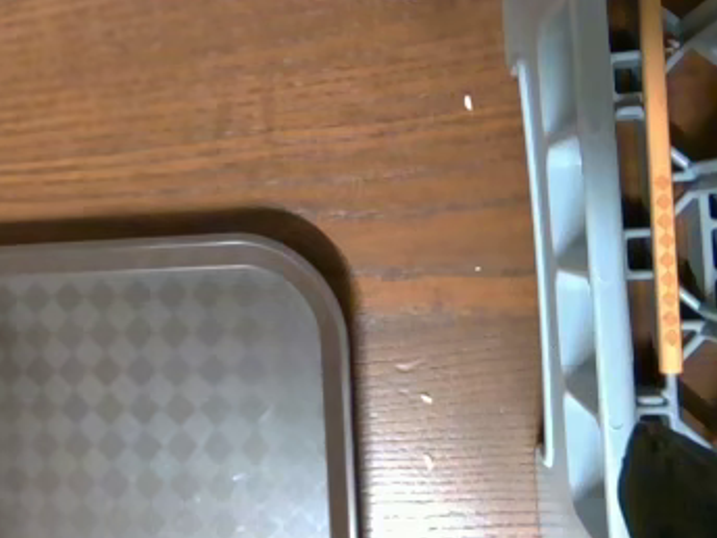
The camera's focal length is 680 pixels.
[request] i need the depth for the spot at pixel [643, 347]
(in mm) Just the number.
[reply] 269
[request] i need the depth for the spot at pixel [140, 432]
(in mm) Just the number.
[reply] 311
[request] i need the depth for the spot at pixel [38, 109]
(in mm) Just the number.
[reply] 309
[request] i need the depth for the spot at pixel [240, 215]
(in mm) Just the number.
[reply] 301
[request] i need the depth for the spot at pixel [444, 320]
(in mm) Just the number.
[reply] 294
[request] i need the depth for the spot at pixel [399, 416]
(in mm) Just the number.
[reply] 299
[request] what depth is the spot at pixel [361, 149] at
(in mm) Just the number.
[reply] 293
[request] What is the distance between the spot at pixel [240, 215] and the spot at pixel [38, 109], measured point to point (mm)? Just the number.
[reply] 115
